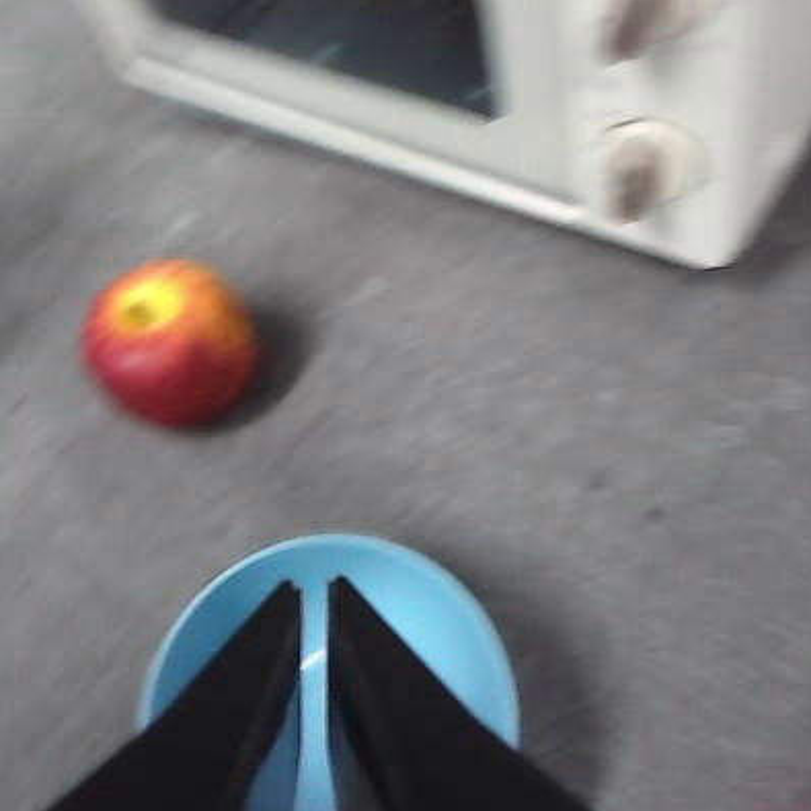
Q1. how far is the hand from the apple at the finger tips
Answer in a sentence.
A1. The apple is 278 mm away.

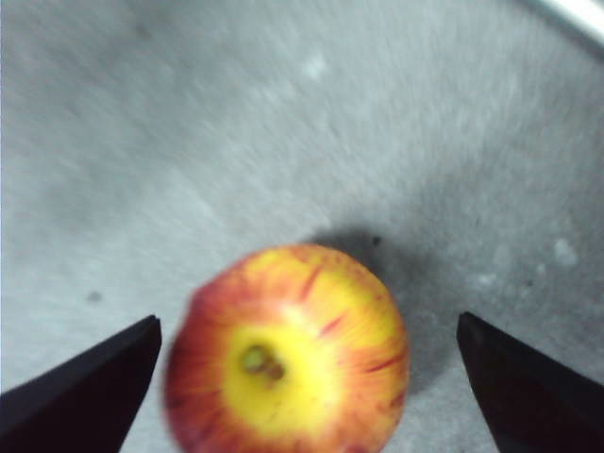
Q2. how far is the hand from the apple at the finger tips
Answer in a sentence.
A2. The apple is 21 mm away.

